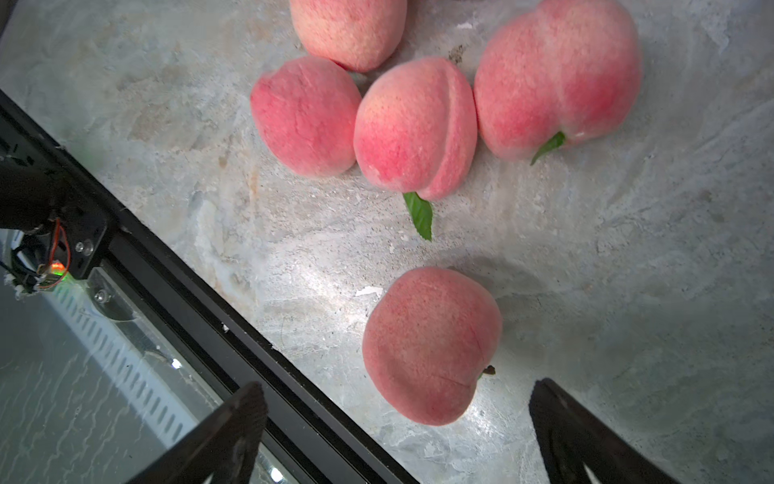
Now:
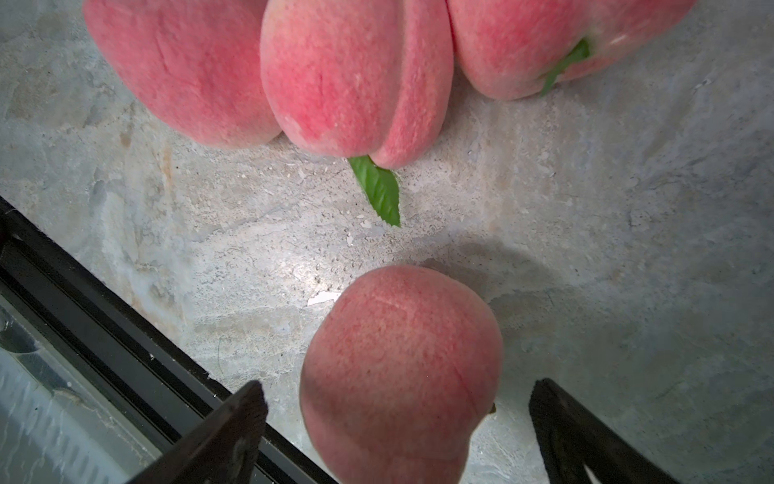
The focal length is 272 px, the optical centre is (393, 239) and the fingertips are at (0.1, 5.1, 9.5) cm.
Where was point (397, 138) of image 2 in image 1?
[438, 183]
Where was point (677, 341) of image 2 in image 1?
[629, 337]
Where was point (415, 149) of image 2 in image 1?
[448, 189]
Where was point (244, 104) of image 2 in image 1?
[335, 152]
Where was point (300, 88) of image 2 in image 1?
[385, 152]
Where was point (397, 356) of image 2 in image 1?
[436, 317]
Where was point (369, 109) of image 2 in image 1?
[424, 166]
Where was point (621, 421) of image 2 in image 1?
[588, 395]
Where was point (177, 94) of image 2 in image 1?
[298, 145]
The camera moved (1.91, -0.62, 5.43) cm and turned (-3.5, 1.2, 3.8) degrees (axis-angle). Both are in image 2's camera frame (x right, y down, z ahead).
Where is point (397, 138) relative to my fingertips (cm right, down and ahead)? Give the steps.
Match in image 1: (438, 183)
Lens distortion: small
With the camera's turn undone = (438, 183) rotated by (3.5, -1.2, -3.8) degrees = (428, 163)
Disparity in x = 428 − 397 = 31 px
Pixels from centre = 428 − 393 = 35 px
Depth = (focal length × move right − pixels from centre × move ahead) ÷ disparity = (272 × 1.91 − 35 × 5.43) ÷ 31 = (519.52 − 190.05) ÷ 31 = 329.47 ÷ 31 = 10.6 cm
Right of the camera ≈ 0.1 cm
Down from the camera ≈ -3.7 cm
From the fingertips = (right, down, depth) − fingertips = (0.1, -3.7, 10.6) − (0.1, 5.1, 9.5) = (0.0, -8.8, 1.1) cm
Would the fingertips close on that exact spot? no
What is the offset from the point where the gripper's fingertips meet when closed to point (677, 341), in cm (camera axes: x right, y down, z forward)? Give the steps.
Match in image 1: (629, 337)
Lens distortion: small
With the camera's turn undone = (629, 337) rotated by (3.5, -1.2, -3.8) degrees = (620, 302)
Disparity in x = 620 − 677 = -57 px
Pixels from centre = 620 − 393 = 227 px
Depth = (focal length × move right − pixels from centre × move ahead) ÷ disparity = (272 × 1.91 − 227 × 5.43) ÷ (-57) = (519.52 − 1232.61) ÷ (-57) = -713.09 ÷ (-57) = 12.5 cm
Right of the camera ≈ 13.1 cm
Down from the camera ≈ 4.4 cm
From the fingertips = (right, down, depth) − fingertips = (13.1, 4.4, 12.5) − (0.1, 5.1, 9.5) = (13.0, -0.7, 3.0) cm
Would the fingertips close on that exact spot? no
